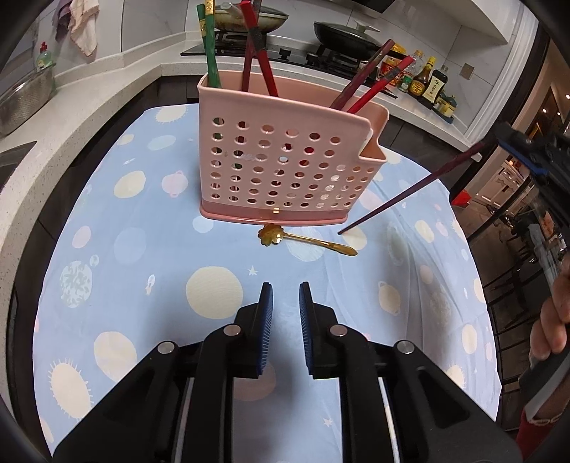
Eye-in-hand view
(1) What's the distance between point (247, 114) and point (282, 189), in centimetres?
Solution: Roughly 8.6 cm in a straight line.
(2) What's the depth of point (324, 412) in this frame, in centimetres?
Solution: Depth: 14.5 cm.
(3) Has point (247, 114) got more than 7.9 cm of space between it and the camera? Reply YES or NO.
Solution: YES
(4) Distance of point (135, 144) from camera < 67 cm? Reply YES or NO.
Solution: YES
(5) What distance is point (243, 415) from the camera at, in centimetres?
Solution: 13.1 cm or so.
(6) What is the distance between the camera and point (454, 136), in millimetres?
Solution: About 625 mm.
